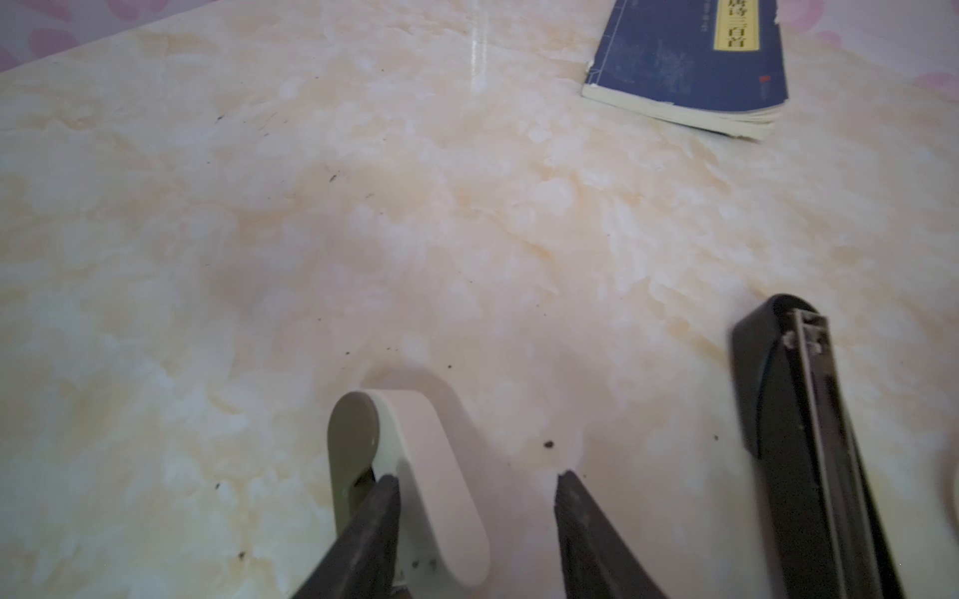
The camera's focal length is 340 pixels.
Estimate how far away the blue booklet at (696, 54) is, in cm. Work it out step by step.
Real size ~ 13.0 cm
Edge pixels: (604, 33), (784, 74)
Size in pixels = sqrt((784 - 604)**2 + (74 - 33)**2) = 185 px
Depth = focal length * real size / size in pixels = 340 * 13.0 / 185 = 23.9 cm
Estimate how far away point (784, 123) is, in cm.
25.0
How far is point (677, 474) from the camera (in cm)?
13.9
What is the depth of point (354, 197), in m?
0.20
